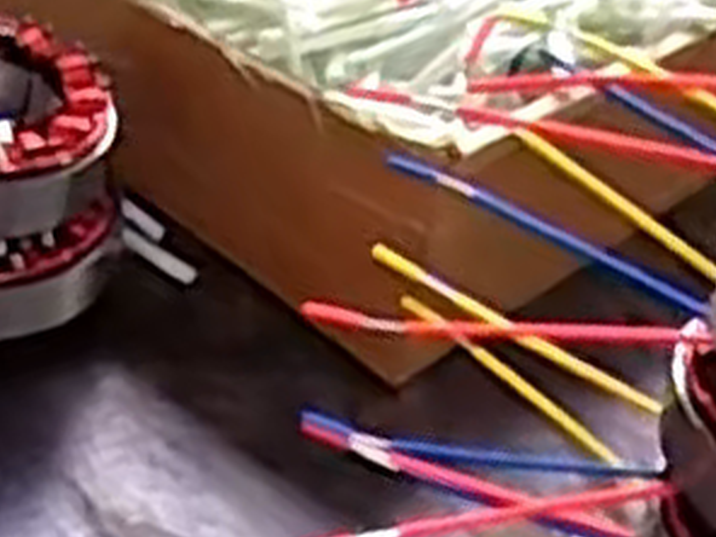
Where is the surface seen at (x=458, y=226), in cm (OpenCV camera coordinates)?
(3.0, -1.3, 52.7)

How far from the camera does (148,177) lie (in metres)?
0.592

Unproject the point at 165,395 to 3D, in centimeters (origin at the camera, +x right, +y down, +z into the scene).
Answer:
(-6.0, 3.9, 53.7)

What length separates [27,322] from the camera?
530 mm

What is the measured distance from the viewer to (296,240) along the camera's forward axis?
1.811 feet

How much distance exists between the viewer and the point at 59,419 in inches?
20.61

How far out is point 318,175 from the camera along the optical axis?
0.518 meters

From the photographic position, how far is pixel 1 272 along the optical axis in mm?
517

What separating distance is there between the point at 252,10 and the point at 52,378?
0.438ft

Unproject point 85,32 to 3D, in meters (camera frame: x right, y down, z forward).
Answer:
(-0.091, -0.079, 0.575)

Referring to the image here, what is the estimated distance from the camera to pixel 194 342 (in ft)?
1.828

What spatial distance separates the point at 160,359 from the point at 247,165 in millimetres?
68

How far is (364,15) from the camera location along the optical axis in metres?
0.566

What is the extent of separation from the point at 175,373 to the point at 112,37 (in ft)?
0.376

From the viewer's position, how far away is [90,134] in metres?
0.503
